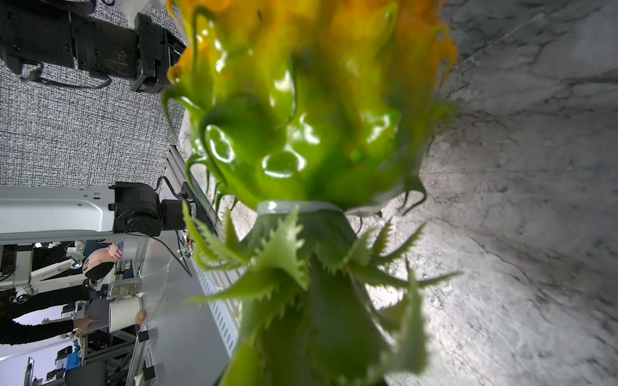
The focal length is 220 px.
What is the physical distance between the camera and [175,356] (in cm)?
51.3

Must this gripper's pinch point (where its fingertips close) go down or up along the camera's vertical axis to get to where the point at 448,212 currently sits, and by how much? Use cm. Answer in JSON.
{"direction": "up", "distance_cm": 3.2}

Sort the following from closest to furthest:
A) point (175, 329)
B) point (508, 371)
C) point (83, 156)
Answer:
point (508, 371) → point (175, 329) → point (83, 156)

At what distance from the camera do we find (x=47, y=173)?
0.564m

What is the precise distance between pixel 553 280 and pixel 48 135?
0.898 m

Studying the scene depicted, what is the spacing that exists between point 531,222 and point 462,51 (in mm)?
127

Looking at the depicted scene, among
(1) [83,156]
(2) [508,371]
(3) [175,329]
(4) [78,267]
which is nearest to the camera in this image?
(2) [508,371]

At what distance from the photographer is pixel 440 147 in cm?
17.6

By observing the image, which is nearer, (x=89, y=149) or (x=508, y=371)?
(x=508, y=371)

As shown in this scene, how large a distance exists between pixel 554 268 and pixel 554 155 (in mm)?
64

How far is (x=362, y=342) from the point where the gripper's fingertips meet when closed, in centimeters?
4.1

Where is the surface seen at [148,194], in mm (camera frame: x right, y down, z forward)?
(-305, 14, 430)

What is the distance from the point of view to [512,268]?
140 millimetres

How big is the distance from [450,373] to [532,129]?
0.550 ft

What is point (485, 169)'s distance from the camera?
15.4 centimetres

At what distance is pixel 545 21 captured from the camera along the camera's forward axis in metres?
0.140

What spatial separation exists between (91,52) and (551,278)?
1.441ft

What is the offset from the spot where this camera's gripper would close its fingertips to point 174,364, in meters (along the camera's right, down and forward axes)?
(-0.302, 0.343, 0.417)

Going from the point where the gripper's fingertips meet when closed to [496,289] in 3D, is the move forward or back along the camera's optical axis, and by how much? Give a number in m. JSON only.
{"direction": "forward", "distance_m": 0.049}

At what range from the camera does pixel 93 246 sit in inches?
39.29

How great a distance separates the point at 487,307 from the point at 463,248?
3.7 cm

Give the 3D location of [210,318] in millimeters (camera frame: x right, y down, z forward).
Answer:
(-173, 234, 410)

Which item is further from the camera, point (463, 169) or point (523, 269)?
point (463, 169)

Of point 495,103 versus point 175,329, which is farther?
point 175,329

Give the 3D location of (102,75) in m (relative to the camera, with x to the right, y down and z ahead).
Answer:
(-0.239, -0.125, 0.258)

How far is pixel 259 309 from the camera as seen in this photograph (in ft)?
0.213

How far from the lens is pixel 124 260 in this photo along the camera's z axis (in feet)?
3.084
